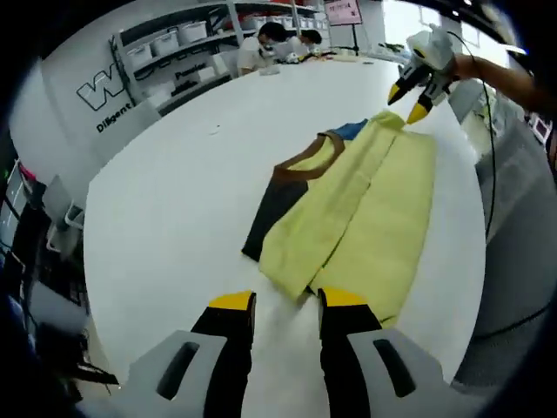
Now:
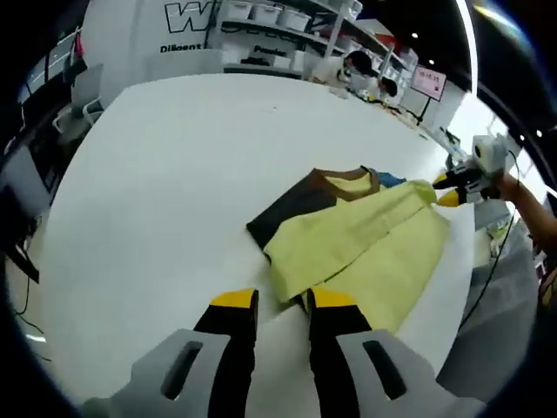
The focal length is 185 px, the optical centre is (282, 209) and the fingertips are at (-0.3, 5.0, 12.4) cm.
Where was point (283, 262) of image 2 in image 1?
[278, 271]
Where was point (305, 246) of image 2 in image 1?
[293, 245]
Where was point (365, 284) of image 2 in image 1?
[363, 250]
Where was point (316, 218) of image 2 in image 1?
[295, 211]
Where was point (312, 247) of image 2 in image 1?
[301, 242]
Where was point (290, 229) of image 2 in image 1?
[274, 238]
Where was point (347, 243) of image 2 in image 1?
[331, 219]
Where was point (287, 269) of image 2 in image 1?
[285, 275]
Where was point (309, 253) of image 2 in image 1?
[300, 249]
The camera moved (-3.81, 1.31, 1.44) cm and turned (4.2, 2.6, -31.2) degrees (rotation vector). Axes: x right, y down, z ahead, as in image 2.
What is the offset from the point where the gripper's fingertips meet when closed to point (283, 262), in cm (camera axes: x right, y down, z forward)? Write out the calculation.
Match in image 1: (278, 271)
Lens distortion: small
With the camera's turn undone = (278, 271) rotated by (-4.2, -2.6, 31.2) degrees = (234, 272)
Disparity in x = 234 - 283 = -49 px
Pixels from centre = 234 - 282 = -48 px
Depth = (focal length · move right - pixels from centre · move ahead) / disparity = (185 · (-3.81) - (-48) · 1.44) / (-49) = (-704.85 - (-69.12)) / (-49) = -635.73 / (-49) = 13.0 cm
Right of the camera = (x - centre x) · depth / focal length = (283 - 282) · 13.0 / 185 = 0.1 cm
Down from the camera = (y - centre y) · depth / focal length = (262 - 209) · 13.0 / 185 = 3.7 cm
From the fingertips = (right, down, depth) - fingertips = (0.1, 3.7, 13.0) - (-0.3, 5.0, 12.4) = (0.4, -1.3, 0.6) cm
Would the fingertips close on that exact spot? maybe
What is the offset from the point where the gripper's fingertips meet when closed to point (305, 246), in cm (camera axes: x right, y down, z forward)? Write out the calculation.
Match in image 1: (293, 245)
Lens distortion: small
With the camera's turn undone = (293, 245) rotated by (-4.2, -2.6, 31.2) degrees = (261, 257)
Disparity in x = 261 - 305 = -44 px
Pixels from centre = 261 - 282 = -21 px
Depth = (focal length · move right - pixels from centre · move ahead) / disparity = (185 · (-3.81) - (-21) · 1.44) / (-44) = (-704.85 - (-30.24)) / (-44) = -674.61 / (-44) = 15.3 cm
Right of the camera = (x - centre x) · depth / focal length = (305 - 282) · 15.3 / 185 = 1.9 cm
Down from the camera = (y - centre y) · depth / focal length = (246 - 209) · 15.3 / 185 = 3.1 cm
From the fingertips = (right, down, depth) - fingertips = (1.9, 3.1, 15.3) - (-0.3, 5.0, 12.4) = (2.2, -1.9, 2.9) cm
Would the fingertips close on that exact spot? no
